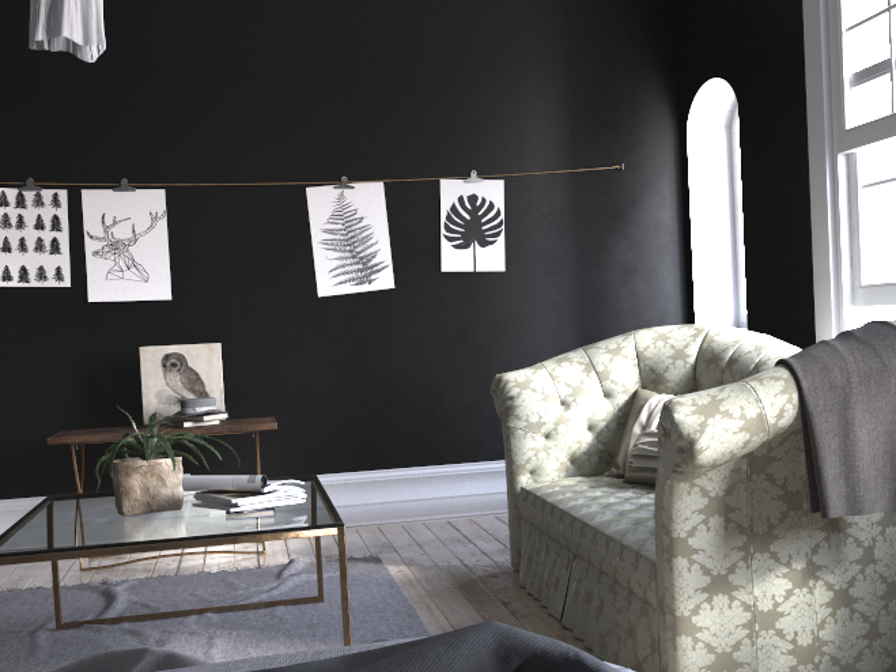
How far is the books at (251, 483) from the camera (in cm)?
425.6
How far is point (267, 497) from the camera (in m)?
4.177
